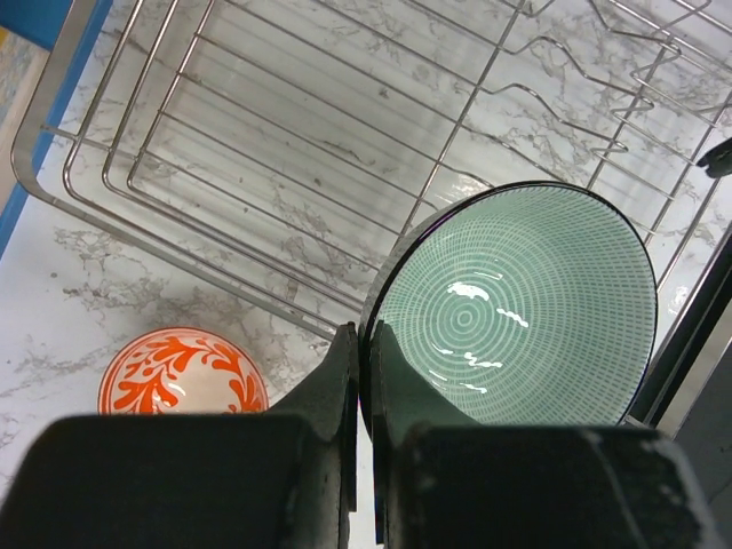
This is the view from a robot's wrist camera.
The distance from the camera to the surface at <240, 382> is 13.5 inches.
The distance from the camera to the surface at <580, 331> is 7.1 inches.
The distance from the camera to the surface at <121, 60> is 13.1 inches.
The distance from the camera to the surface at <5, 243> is 13.4 inches.
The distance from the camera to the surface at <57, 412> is 14.1 inches.
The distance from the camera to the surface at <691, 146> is 14.0 inches.
